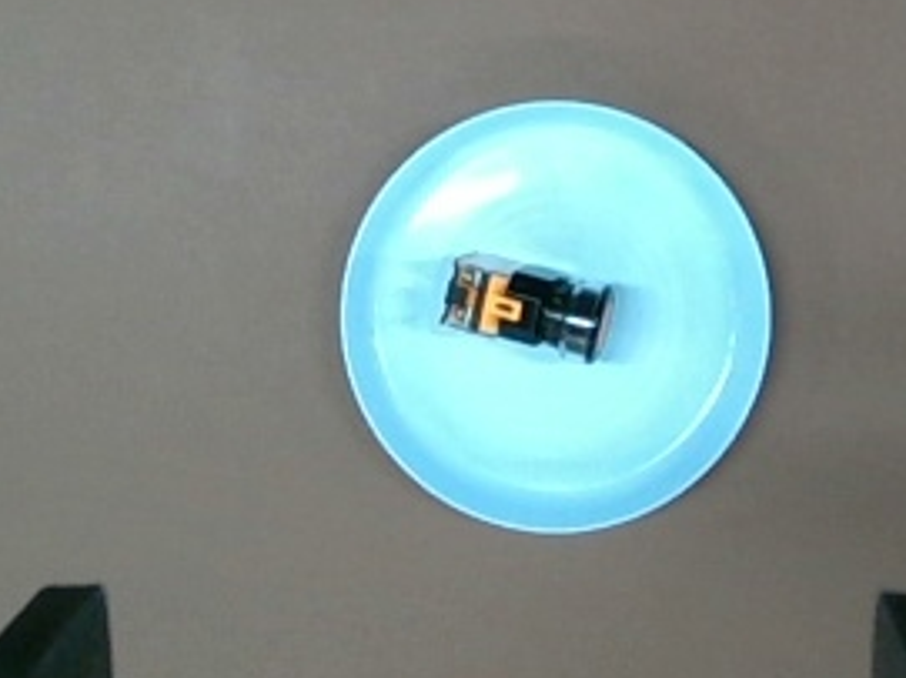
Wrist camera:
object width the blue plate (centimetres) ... 18.5
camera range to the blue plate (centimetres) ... 57.1
